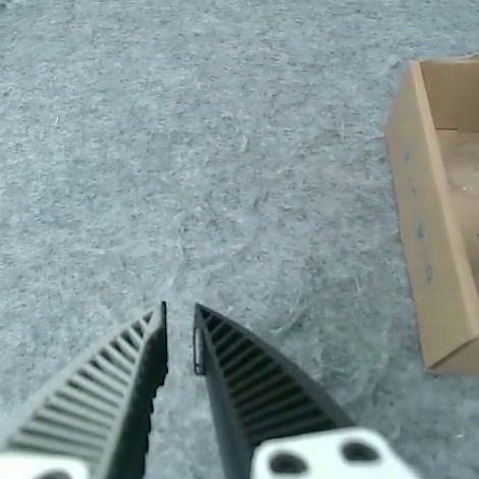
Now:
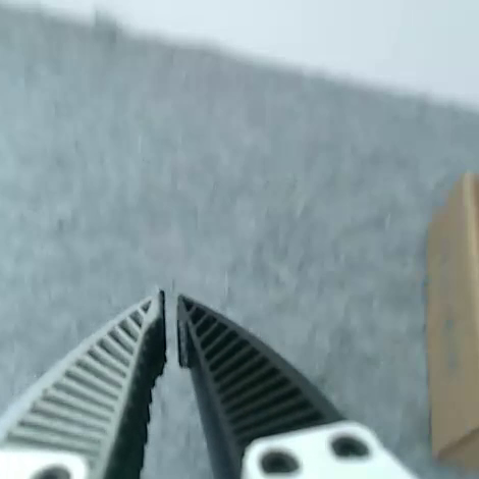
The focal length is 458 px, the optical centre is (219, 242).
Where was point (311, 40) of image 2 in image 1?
out of view
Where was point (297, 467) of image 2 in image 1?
on the gripper
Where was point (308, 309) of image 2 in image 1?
[272, 250]
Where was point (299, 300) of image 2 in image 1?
[261, 243]
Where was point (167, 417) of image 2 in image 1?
hidden
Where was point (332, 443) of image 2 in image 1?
on the gripper
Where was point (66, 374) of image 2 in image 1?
on the gripper
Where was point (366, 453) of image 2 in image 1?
on the gripper
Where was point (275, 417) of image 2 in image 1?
on the gripper
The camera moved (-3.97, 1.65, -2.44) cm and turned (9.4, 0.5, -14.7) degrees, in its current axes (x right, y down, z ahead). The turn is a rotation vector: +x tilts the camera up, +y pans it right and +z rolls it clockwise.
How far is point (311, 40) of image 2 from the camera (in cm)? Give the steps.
Match in image 1: out of view, so can't triangulate
Estimated depth ≈ 51.7 cm
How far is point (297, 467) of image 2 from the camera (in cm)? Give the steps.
Match in image 1: it moves with the camera, so can't triangulate
Estimated depth ≈ 7.3 cm
